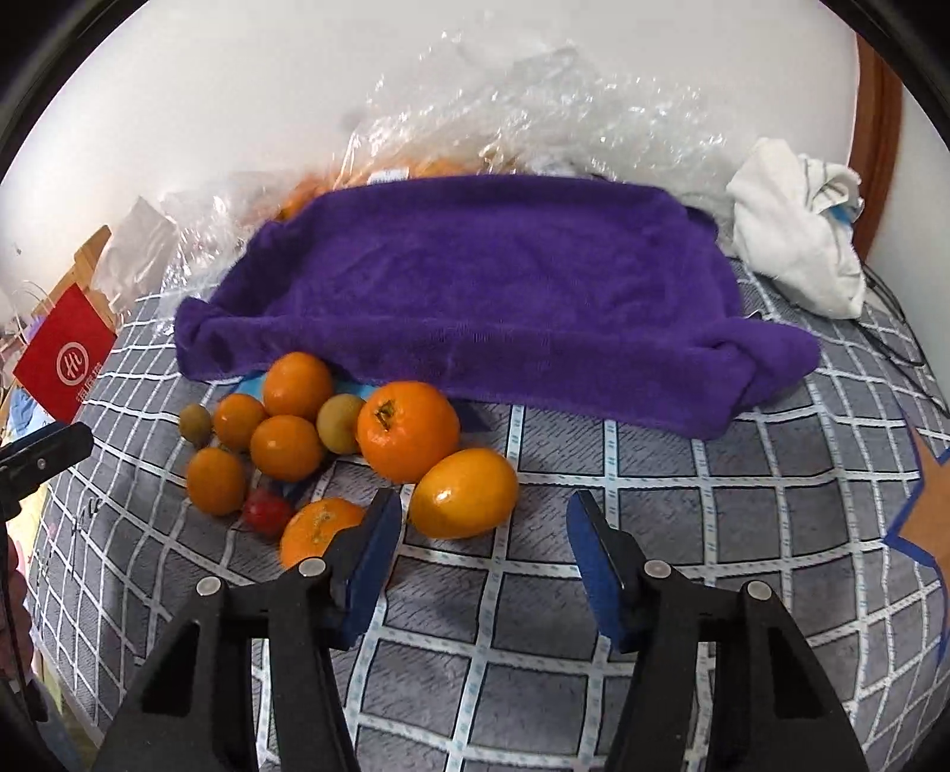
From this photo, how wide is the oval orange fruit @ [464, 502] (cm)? 4.3 cm
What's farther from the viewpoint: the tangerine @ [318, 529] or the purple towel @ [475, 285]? the purple towel
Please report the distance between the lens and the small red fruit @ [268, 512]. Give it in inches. 5.3 in
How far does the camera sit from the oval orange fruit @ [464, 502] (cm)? 12.2 cm
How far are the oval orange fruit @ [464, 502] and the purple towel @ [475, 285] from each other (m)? 0.150 m
